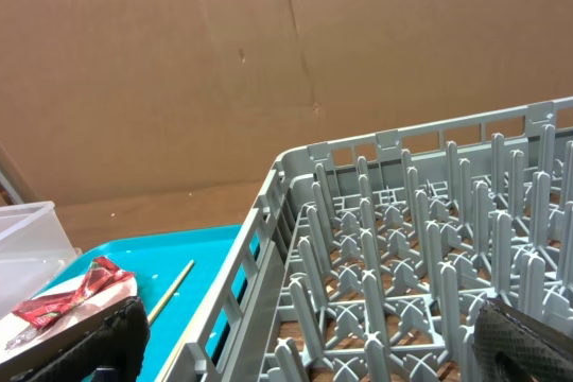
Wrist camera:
The gap between the jaw tips and the red wrapper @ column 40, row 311 is about 34.6 cm.
